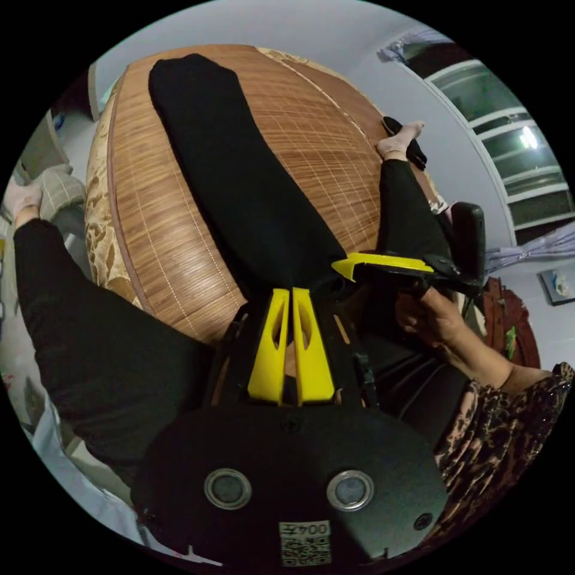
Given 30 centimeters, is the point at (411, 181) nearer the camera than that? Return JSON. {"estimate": false}
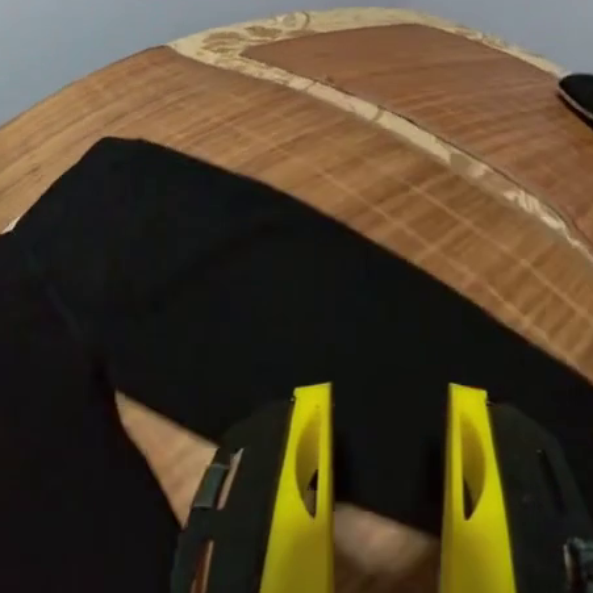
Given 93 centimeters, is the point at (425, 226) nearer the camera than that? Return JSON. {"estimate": true}
